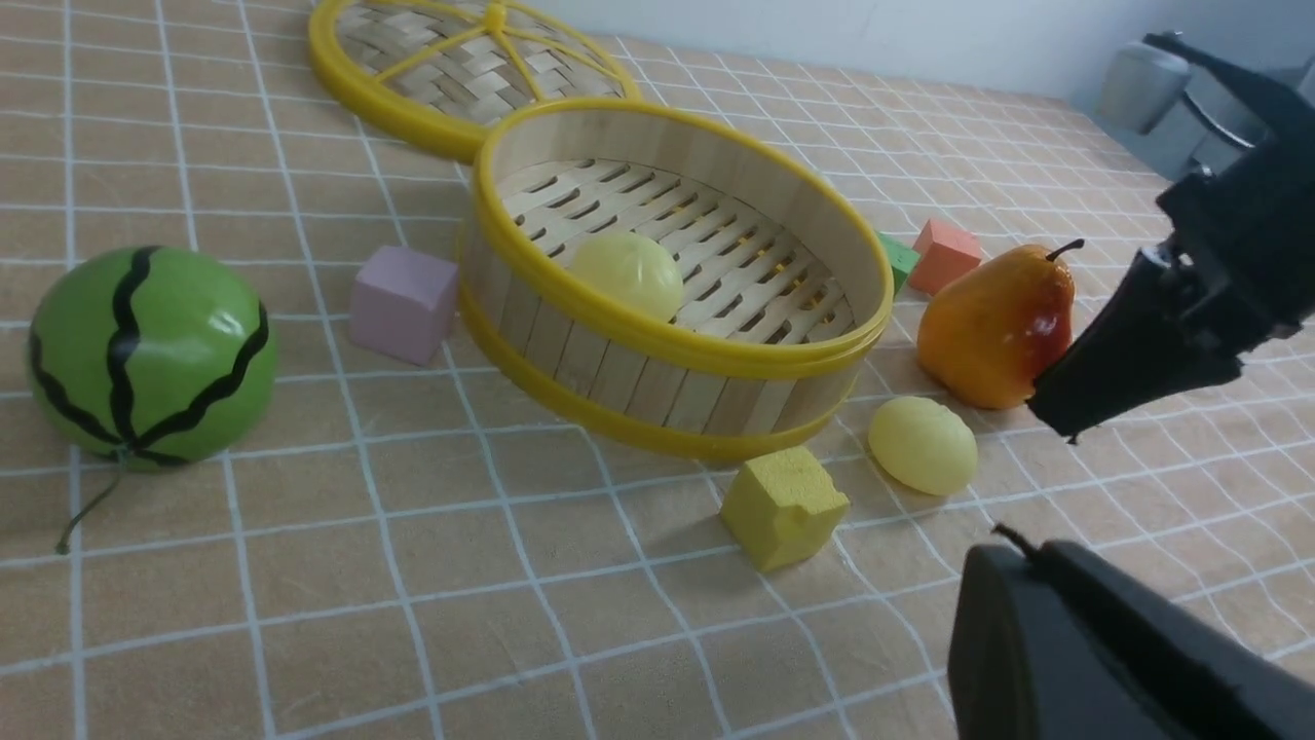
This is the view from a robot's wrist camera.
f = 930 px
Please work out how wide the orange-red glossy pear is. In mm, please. about 79 millimeters
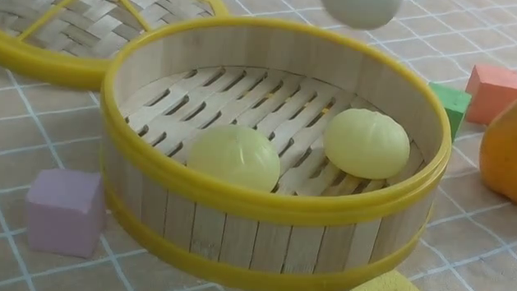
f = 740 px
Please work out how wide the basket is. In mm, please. about 196 millimeters
